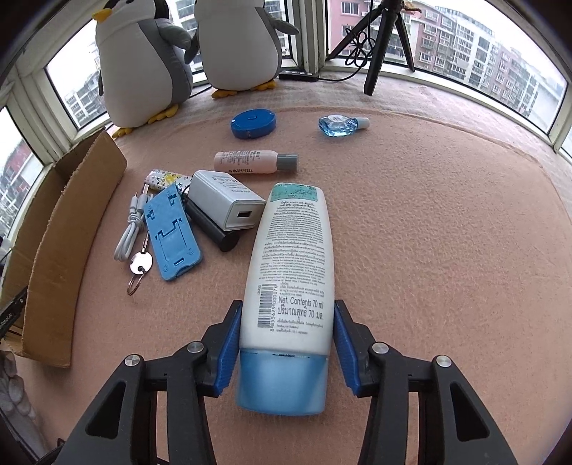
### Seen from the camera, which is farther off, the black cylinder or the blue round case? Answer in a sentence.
Of the two, the black cylinder and the blue round case, the farther is the blue round case.

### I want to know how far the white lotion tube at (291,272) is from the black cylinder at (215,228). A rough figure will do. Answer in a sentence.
The straight-line distance between the white lotion tube and the black cylinder is 7 cm.

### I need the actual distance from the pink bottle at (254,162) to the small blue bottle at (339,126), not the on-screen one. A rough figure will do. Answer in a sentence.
The real-world distance between the pink bottle at (254,162) and the small blue bottle at (339,126) is approximately 9 cm.

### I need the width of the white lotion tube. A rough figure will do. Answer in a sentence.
The width across the white lotion tube works out to 4 cm.

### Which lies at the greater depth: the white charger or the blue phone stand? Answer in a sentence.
Comparing the white charger with the blue phone stand, the object at greater depth is the blue phone stand.

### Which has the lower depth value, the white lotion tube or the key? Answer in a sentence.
The white lotion tube and the key differ in depth, and the closer of them is the white lotion tube.

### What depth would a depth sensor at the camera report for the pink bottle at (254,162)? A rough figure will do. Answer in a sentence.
In this image, the depth of the pink bottle at (254,162) is roughly 17 cm.

